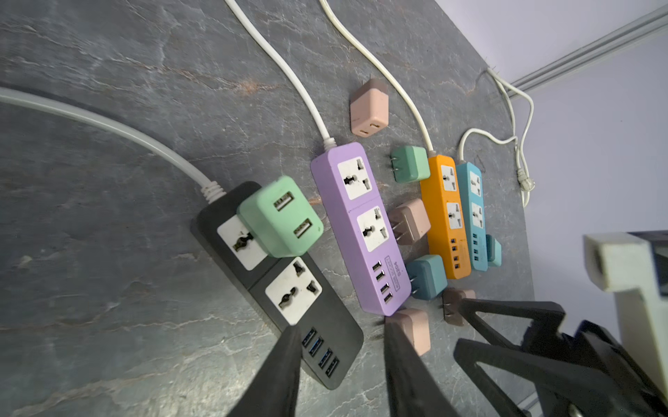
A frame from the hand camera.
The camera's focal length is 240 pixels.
> Horizontally speaking, is the mint green plug between the orange strip located at (444, 216) and the left edge of the image?
yes
> If this photo were printed on thin paper and viewed from the printed side, on which side would the blue strip located at (473, 213) be: left or right?
right
> Panning which way, right or left, would bring the orange strip located at (444, 216) through the centre of the view before it exits?
right
> Which side of the blue strip located at (473, 213) do I nudge, right or left, so it ends up farther from the middle of the image?
left
> If the camera's near clipping plane were pushed steadily outward, which of the black socket strip located at (339, 317) or the mint green plug would get clipped first?
the mint green plug
> Pulled directly away from the camera, would the black socket strip located at (339, 317) lead the way ahead of the mint green plug?
yes
